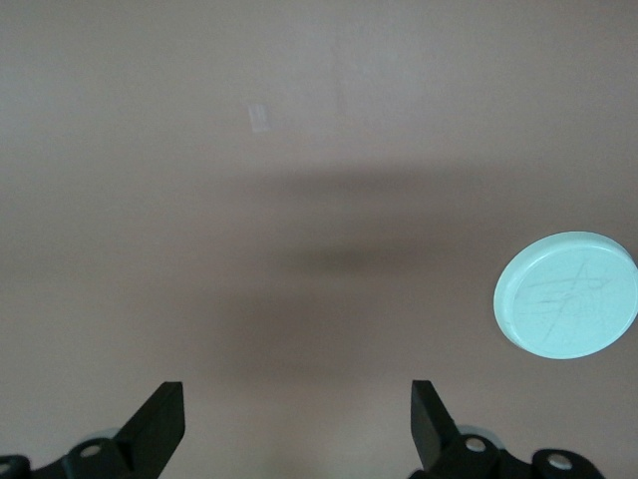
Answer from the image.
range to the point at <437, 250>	50.3 cm
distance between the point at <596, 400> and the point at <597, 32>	49.2 cm
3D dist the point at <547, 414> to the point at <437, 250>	32.0 cm
